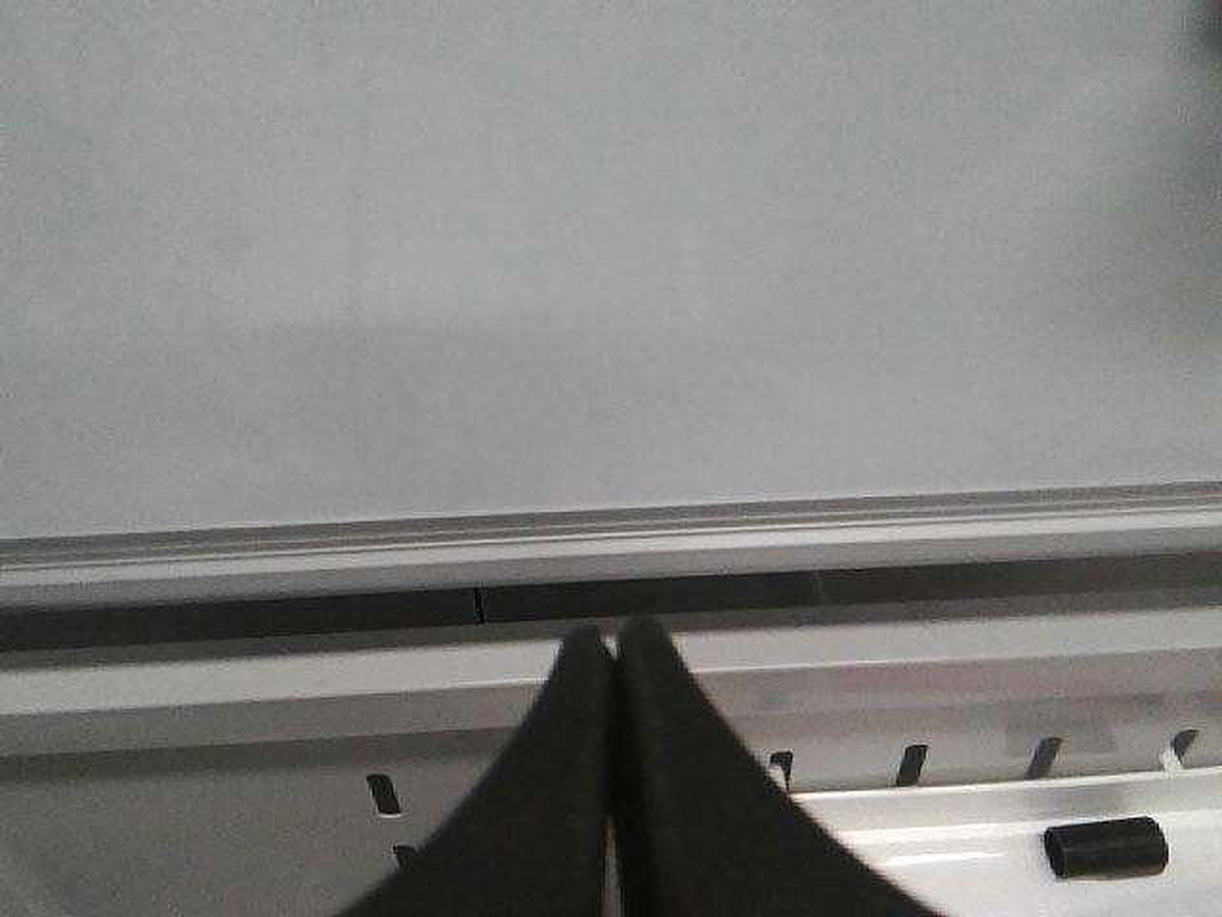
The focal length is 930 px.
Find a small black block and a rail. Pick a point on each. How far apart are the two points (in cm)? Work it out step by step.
Small black block: at (1102, 847), depth ~ 26.0 cm
Rail: at (573, 537), depth ~ 23.4 cm
Difference across the image ~ 16.9 cm
Depth difference = 26.0 - 23.4 = 2.6 cm
Total distance = sqrt(difference across the image**2 + depth difference**2) = sqrt(16.9**2 + 2.6**2) = 17.1 cm
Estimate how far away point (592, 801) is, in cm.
7.6
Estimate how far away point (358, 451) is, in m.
0.25
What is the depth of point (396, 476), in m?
0.26
